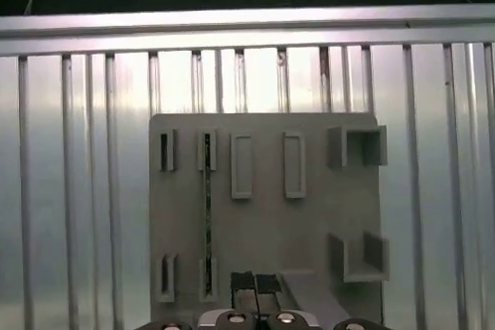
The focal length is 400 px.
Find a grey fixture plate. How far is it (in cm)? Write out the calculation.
Location: (294, 209)
Opposite edges: (150, 218), (378, 216)
Apparent size = √((378 − 150)² + (218 − 216)²) = 228 px
Actual size ≈ 20.6 cm
Depth = focal length × actual size ÷ apparent size = 400 × 20.6 ÷ 228 = 36.1 cm
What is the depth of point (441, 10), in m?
0.371
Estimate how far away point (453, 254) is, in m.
0.364
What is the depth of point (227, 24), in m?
0.364
